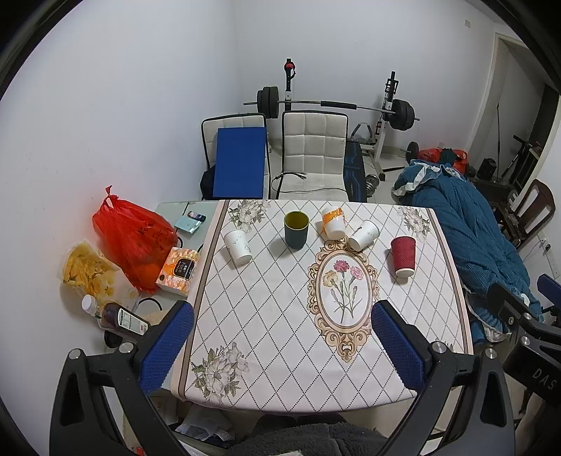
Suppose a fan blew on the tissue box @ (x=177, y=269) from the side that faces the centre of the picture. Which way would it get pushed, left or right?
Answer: left
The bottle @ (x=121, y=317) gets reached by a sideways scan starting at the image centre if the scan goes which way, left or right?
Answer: left
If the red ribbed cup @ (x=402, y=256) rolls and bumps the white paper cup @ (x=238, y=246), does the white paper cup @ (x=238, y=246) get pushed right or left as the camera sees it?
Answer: left
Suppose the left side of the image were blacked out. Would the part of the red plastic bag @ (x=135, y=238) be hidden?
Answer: yes
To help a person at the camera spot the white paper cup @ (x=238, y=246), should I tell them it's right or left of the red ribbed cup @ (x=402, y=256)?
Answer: left
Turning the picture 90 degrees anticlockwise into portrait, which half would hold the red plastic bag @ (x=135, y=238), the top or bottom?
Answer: bottom
